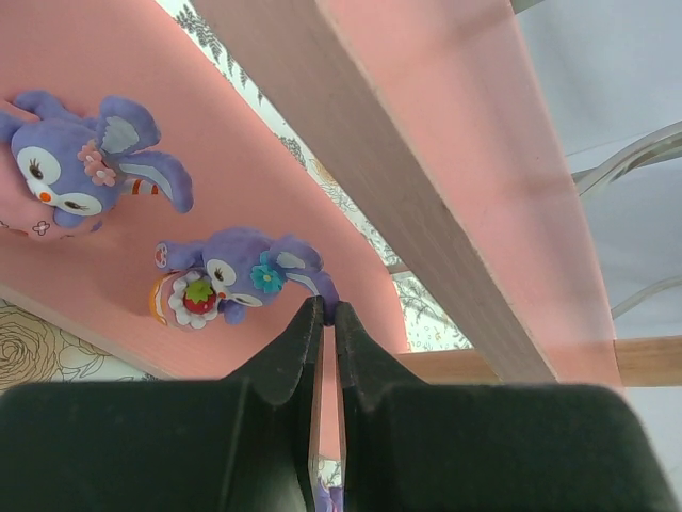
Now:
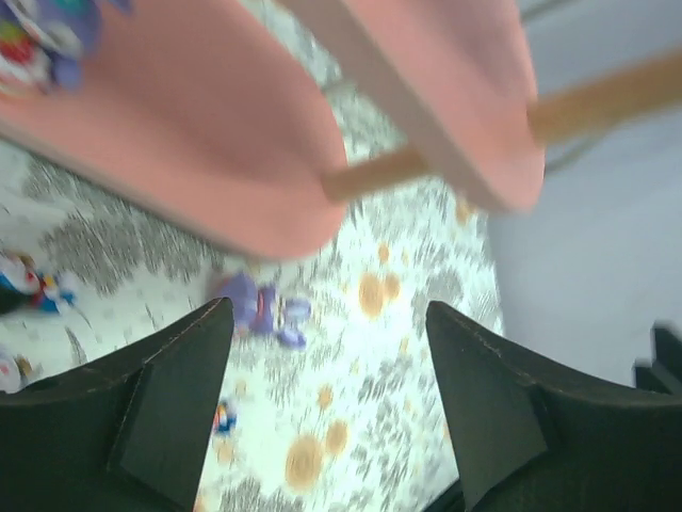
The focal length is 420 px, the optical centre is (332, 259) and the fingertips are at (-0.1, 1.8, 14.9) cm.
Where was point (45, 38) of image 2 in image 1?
[229, 298]
